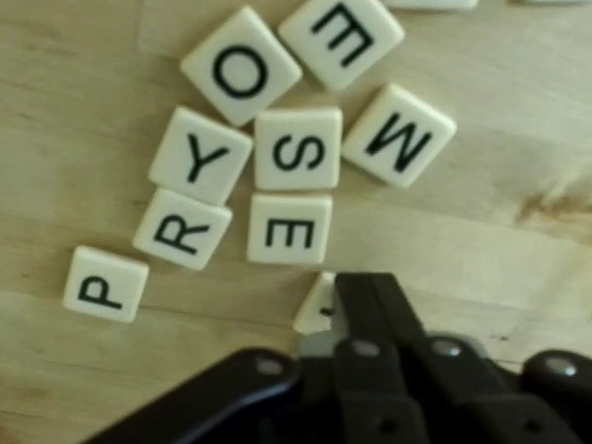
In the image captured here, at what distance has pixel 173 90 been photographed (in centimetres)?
14.7

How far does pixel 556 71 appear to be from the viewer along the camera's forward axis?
0.501 feet

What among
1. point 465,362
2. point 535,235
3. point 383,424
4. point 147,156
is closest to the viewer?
point 383,424

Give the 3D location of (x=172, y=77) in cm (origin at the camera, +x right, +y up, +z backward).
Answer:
(-2.6, 3.0, -14.6)

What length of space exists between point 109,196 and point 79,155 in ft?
0.040

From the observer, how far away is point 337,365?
12.3cm

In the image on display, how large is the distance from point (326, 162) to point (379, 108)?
16 millimetres

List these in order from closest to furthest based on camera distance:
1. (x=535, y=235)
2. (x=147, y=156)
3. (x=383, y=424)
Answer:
(x=383, y=424) < (x=147, y=156) < (x=535, y=235)

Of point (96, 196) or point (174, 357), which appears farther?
point (174, 357)

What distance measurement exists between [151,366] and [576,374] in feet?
0.371

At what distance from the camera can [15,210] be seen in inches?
6.28

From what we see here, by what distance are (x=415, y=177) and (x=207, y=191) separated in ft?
0.154

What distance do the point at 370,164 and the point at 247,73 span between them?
35 millimetres

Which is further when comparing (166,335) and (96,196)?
(166,335)

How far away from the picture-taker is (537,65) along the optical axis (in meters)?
0.151

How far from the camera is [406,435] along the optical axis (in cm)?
9.6

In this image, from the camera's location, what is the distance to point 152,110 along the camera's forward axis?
0.489 ft

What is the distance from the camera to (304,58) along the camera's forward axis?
142mm

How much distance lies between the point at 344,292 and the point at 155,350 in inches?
2.41

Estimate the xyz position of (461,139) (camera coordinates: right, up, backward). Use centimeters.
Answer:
(3.7, 1.8, -15.9)

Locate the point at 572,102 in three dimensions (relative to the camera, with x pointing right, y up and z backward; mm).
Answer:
(59, 26, -157)

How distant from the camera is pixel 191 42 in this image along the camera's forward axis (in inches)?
5.60
